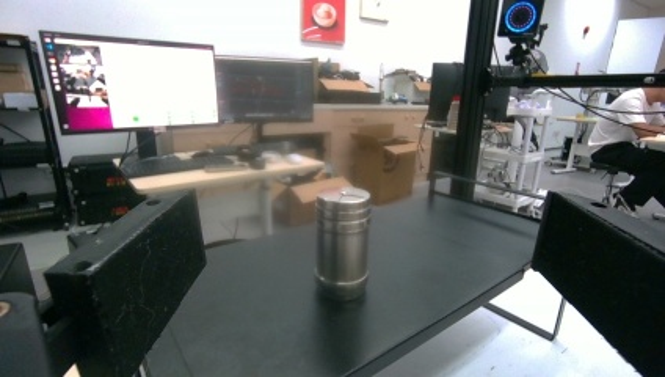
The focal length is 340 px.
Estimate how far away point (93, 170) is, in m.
2.315
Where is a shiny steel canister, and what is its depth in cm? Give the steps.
Position in the image: (342, 203)
Opposite edges: (343, 189), (343, 299)
Apparent span = 299 - 189 = 110 px
Real span: about 8.2 cm
Distance = focal length * real span / apparent span = 340 * 8.2 / 110 = 25.3 cm
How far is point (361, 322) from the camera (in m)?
0.232
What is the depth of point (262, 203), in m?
1.853
